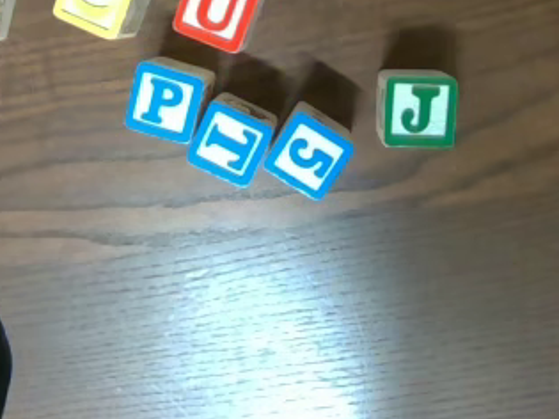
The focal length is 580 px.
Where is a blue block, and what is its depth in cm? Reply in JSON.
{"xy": [311, 153], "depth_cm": 25.0}
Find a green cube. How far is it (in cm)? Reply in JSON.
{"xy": [417, 93], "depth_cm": 24.2}
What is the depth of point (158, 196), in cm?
29.1
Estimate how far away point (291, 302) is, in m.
0.30
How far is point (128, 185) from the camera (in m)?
0.29
